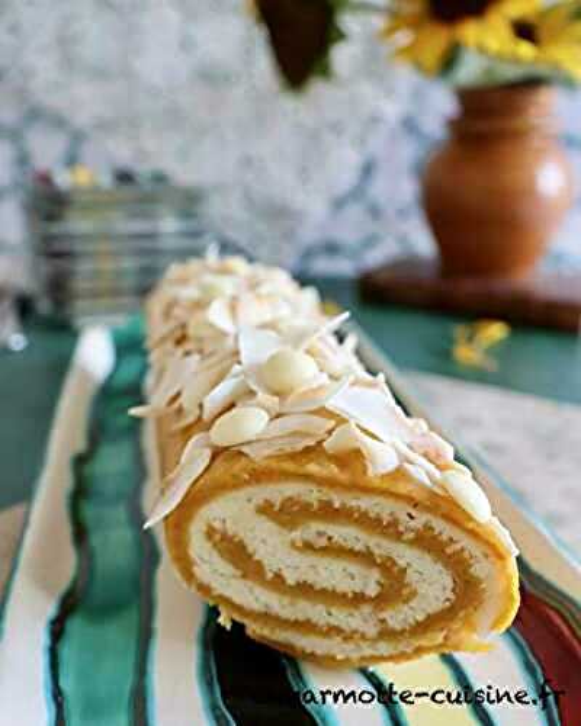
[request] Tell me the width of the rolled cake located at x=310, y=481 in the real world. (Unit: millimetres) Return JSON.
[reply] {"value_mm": 102}
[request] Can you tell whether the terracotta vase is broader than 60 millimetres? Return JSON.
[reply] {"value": true}
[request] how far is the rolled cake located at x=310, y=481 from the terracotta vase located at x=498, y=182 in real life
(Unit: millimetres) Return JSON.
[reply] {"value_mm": 509}
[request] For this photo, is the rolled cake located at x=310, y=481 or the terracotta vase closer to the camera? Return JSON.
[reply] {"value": "rolled cake"}
